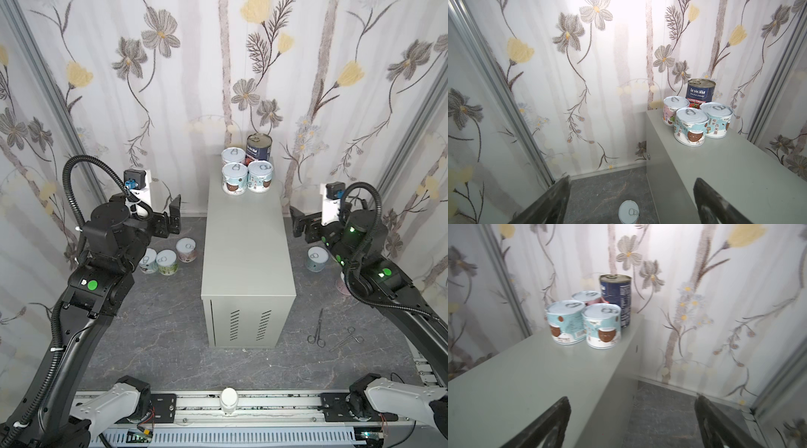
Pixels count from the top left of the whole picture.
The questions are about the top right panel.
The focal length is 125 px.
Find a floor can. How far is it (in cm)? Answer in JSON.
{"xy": [628, 212], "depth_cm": 44.8}
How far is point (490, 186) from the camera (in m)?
0.384
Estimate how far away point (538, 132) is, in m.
0.541
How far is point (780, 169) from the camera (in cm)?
24.0
